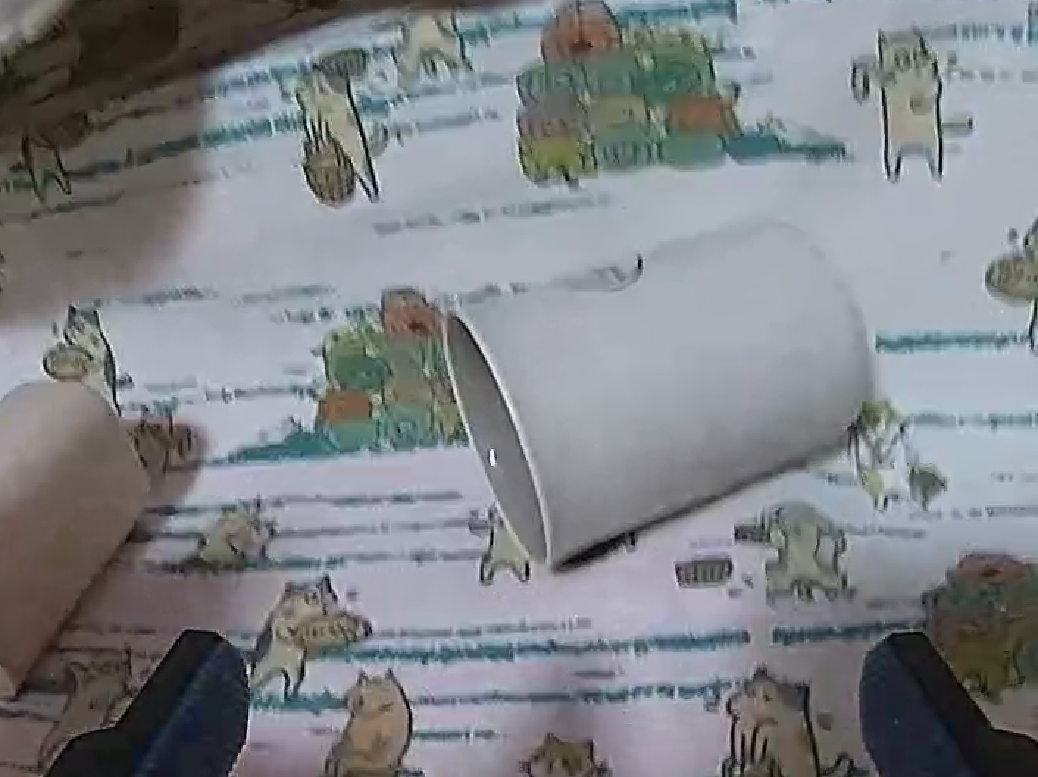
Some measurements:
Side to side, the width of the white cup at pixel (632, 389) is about 7 centimeters.
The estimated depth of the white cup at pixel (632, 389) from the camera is 24 centimeters.
